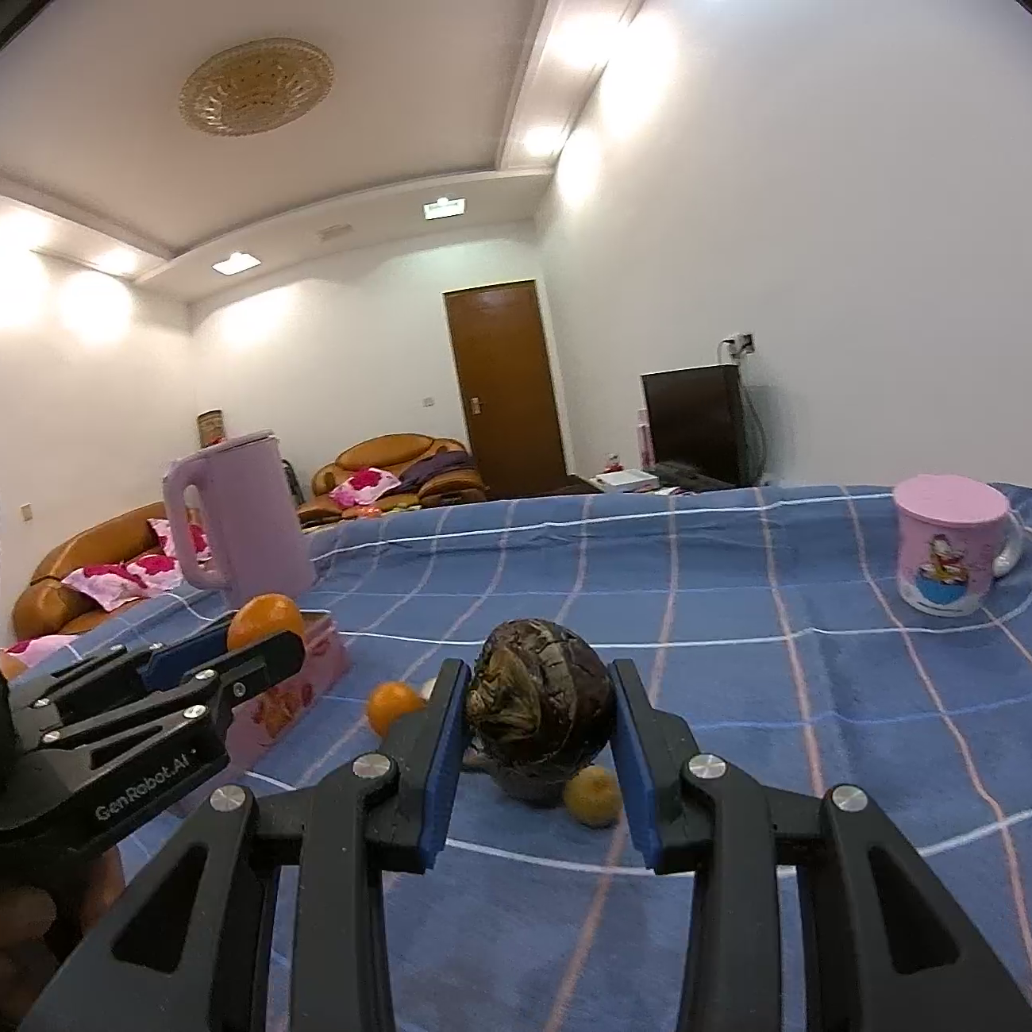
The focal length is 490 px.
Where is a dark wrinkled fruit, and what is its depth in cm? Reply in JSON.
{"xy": [538, 696], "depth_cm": 10.1}
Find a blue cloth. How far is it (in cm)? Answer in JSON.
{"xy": [816, 696], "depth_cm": 22.8}
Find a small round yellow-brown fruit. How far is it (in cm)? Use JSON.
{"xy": [591, 797], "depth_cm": 18.7}
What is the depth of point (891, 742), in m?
0.181
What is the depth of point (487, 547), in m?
0.525
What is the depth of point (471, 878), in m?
0.169
